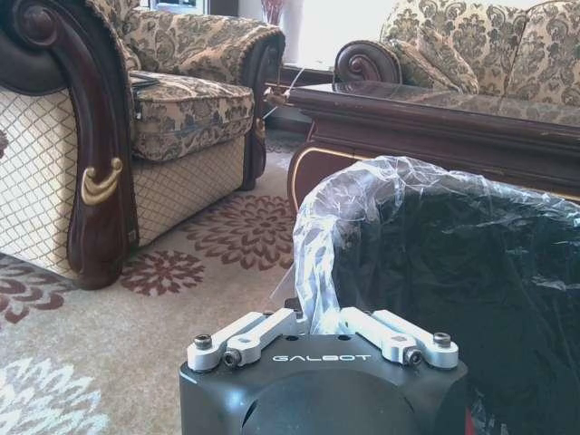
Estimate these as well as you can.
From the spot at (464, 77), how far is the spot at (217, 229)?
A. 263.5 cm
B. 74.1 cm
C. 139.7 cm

C. 139.7 cm

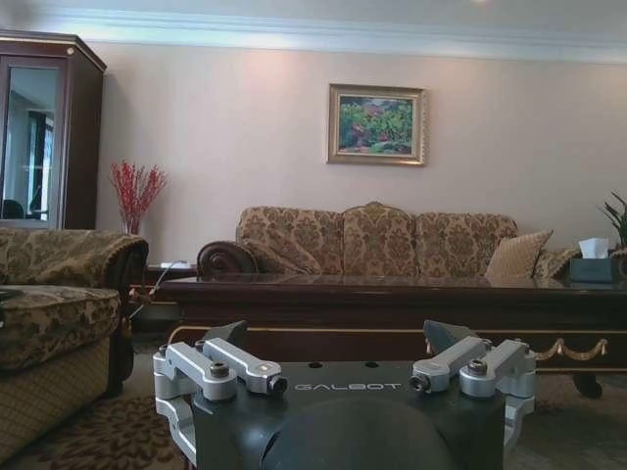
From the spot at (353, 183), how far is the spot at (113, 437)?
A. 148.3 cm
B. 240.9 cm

B. 240.9 cm

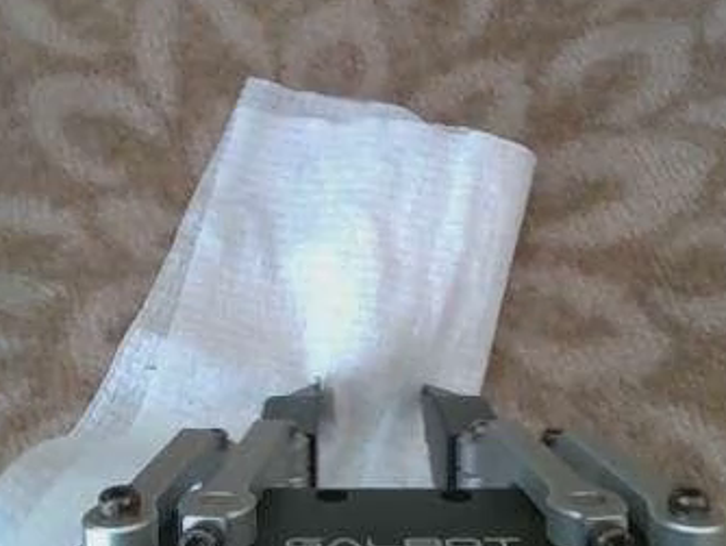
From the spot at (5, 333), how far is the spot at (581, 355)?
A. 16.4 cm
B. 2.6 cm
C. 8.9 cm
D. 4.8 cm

A. 16.4 cm

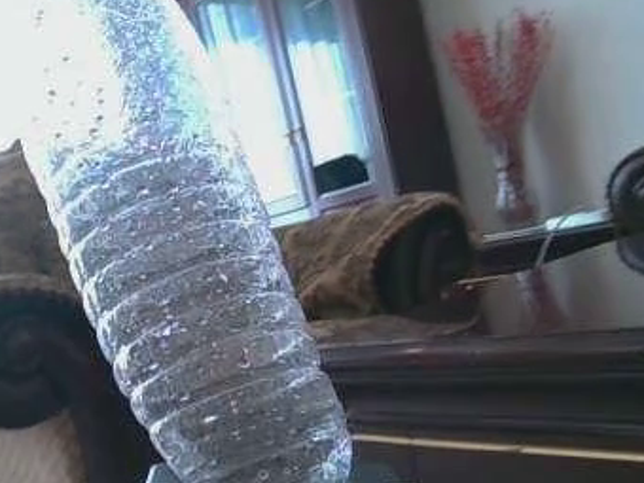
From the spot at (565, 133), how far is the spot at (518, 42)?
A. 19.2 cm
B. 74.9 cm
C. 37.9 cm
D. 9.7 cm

C. 37.9 cm

